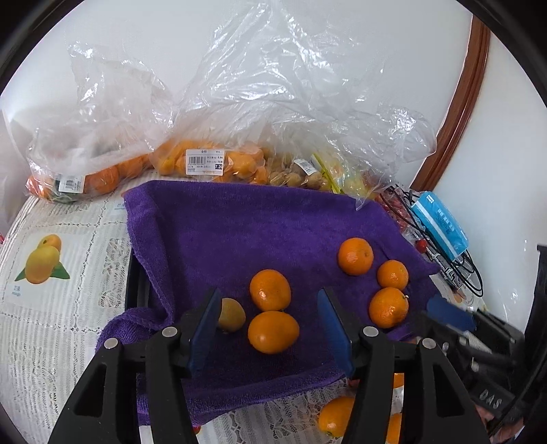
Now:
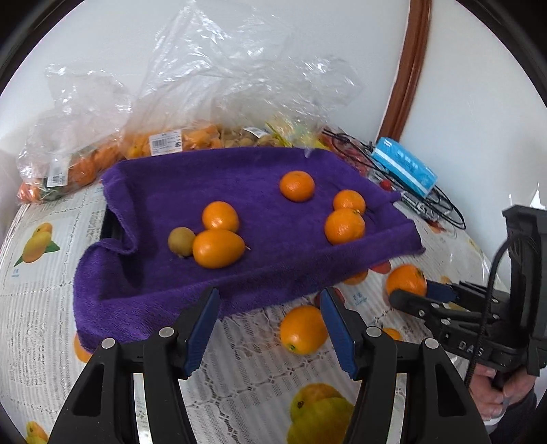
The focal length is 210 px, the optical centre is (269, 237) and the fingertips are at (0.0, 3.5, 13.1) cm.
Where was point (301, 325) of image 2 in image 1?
[339, 414]
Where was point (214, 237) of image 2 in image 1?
[270, 324]
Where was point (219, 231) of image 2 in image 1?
[275, 313]
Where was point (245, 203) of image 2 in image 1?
[291, 261]
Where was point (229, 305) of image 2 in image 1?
[273, 390]
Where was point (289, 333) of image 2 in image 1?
[327, 421]
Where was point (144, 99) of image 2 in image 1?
[191, 113]
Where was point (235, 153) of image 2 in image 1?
[285, 194]
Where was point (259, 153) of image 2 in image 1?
[309, 198]
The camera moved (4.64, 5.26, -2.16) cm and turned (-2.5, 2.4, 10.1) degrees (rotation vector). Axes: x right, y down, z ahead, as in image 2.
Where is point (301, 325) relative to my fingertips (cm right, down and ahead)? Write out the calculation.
Same point in image 1: (339, 414)
Lens distortion: too large to triangulate
Depth ≈ 12.6 cm
Right of the camera ≈ 2.0 cm
Down from the camera ≈ 5.7 cm
Offset = (right, down, depth) - fingertips = (2.0, 5.7, 12.6) - (0.0, 3.5, 13.1) = (2.0, 2.2, -0.5) cm
Is that point where the fingertips would close? no
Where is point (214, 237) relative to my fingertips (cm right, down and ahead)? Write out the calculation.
Same point in image 1: (270, 324)
Lens distortion: small
Without the rotation = (270, 324) rotated by (2.5, -2.4, -10.1) degrees = (275, 313)
Shift in y = 313 - 237 = 76 px
Pixels from centre = 313 - 237 = 76 px
Depth = (focal length × move down - pixels from centre × move ahead) / shift = (210 × 5.26 - 76 × (-2.16)) / 76 = (1104.6 - (-164.16)) / 76 = 1268.76 / 76 = 16.7 cm
Right of the camera ≈ -4.5 cm
Down from the camera ≈ 0.1 cm
Offset = (right, down, depth) - fingertips = (-4.5, 0.1, 16.7) - (0.0, 3.5, 13.1) = (-4.5, -3.4, 3.6) cm
Is that point where the fingertips would close? no
